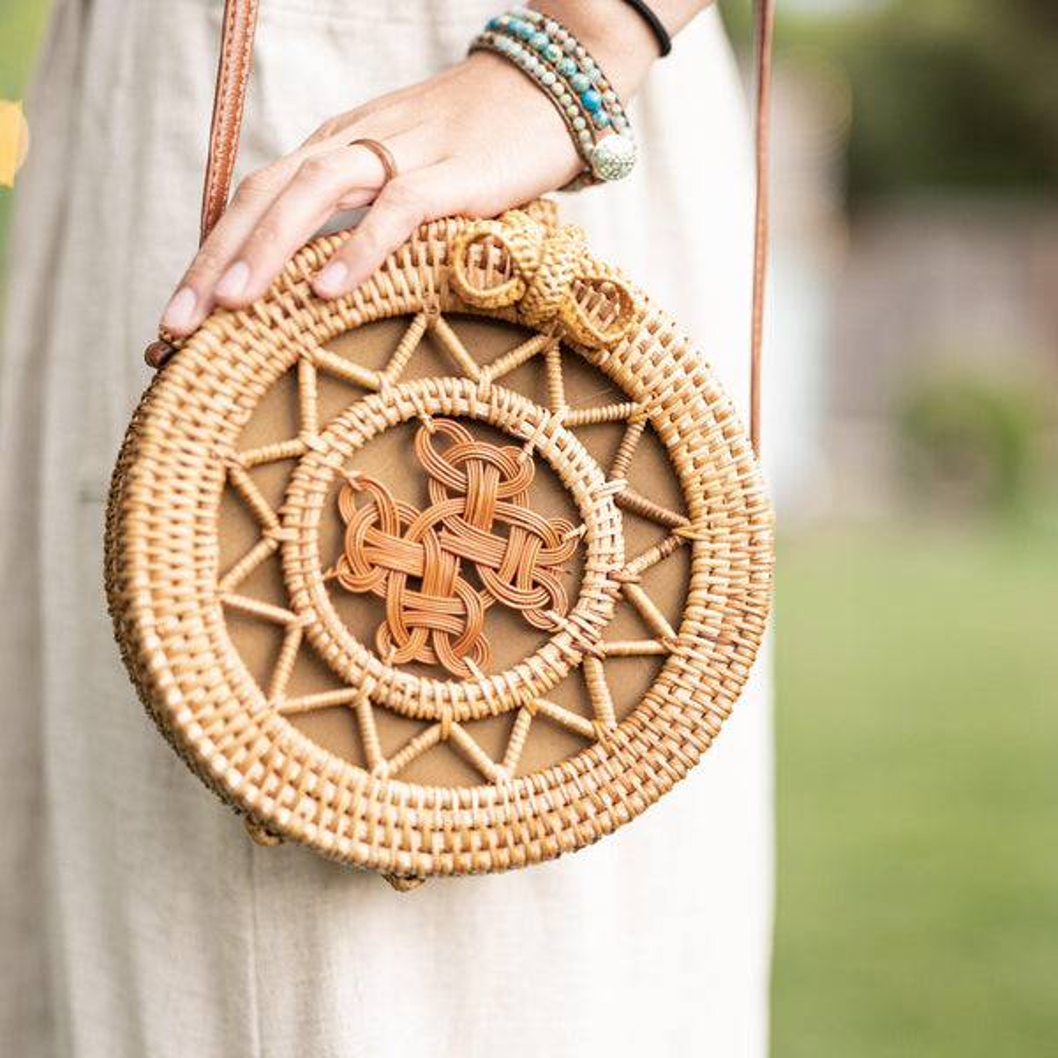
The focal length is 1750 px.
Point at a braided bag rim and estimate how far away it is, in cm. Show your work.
Pixel: (327, 780)
Opposite edges: (110, 531), (755, 653)
Apparent size = sqrt((755 - 110)^2 + (653 - 531)^2) = 656 px
Physical size ≈ 18.4 cm
Distance = focal length * physical size / apparent size = 1750 * 18.4 / 656 = 49.1 cm
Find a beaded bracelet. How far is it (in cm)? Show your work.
Pixel: (566, 89)
Opposite edges: (508, 11), (630, 171)
Apparent size = sqrt((630 - 508)^2 + (171 - 11)^2) = 201 px
Physical size ≈ 6.1 cm
Distance = focal length * physical size / apparent size = 1750 * 6.1 / 201 = 53.1 cm
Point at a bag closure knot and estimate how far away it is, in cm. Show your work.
Pixel: (542, 277)
Opposite edges: (454, 240), (635, 316)
Apparent size = sqrt((635 - 454)^2 + (316 - 240)^2) = 196 px
Physical size ≈ 5.7 cm
Distance = focal length * physical size / apparent size = 1750 * 5.7 / 196 = 50.9 cm
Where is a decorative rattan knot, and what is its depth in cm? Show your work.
Pixel: (454, 543)
Opposite edges: (387, 658), (517, 448)
Apparent size = sqrt((517 - 387)^2 + (658 - 448)^2) = 247 px
Physical size ≈ 7.1 cm
Distance = focal length * physical size / apparent size = 1750 * 7.1 / 247 = 50.3 cm
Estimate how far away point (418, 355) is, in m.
0.51
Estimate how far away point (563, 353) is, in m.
0.53
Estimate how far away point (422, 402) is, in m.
0.50
